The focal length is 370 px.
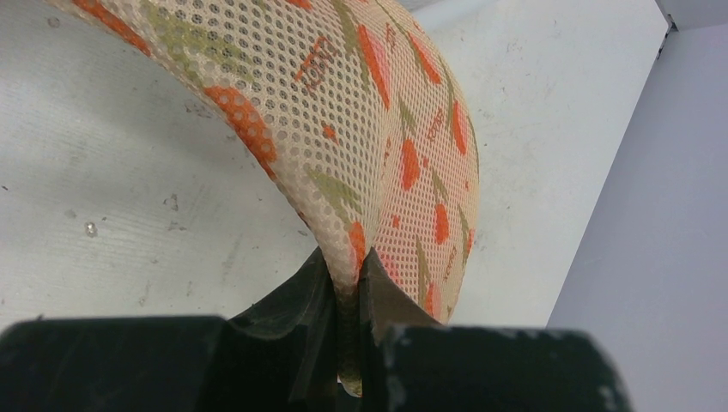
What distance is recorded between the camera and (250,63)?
0.286 ft

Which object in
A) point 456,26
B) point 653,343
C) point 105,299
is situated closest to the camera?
point 105,299

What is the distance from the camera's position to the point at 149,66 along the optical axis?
280 millimetres

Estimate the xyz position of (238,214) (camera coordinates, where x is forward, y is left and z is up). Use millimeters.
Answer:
(339, 113, -3)

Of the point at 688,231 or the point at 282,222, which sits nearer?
the point at 282,222

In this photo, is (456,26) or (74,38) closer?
(74,38)

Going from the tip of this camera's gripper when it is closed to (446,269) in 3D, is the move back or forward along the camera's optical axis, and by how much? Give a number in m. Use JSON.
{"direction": "forward", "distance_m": 0.048}

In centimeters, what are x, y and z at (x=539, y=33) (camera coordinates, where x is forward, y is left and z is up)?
(48.7, -23.5, 23.5)

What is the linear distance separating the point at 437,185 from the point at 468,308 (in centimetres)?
39.2

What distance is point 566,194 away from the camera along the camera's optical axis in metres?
0.59

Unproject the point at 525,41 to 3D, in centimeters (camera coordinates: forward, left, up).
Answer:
(47.7, -21.2, 21.9)

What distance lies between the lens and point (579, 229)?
63.7cm

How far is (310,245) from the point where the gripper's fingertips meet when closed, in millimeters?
239

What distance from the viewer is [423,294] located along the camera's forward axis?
0.18 m

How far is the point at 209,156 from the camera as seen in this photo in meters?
0.32

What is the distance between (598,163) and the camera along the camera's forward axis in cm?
62.4

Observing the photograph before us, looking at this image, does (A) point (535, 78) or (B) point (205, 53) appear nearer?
(B) point (205, 53)

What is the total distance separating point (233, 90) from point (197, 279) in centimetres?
29.0

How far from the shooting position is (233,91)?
8.4 centimetres

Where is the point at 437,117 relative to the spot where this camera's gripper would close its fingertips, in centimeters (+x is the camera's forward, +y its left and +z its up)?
(3.7, -4.3, 6.4)

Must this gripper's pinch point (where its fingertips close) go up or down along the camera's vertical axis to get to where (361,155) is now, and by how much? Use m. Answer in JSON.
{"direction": "up", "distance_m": 0.033}

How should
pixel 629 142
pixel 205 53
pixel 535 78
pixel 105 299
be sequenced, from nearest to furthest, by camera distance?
pixel 205 53
pixel 105 299
pixel 535 78
pixel 629 142

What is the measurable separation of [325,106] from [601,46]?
0.64 m

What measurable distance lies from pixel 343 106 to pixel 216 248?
0.27 m

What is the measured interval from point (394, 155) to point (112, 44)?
9.71 inches

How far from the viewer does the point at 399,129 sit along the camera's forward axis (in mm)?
155

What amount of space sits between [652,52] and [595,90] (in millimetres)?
174
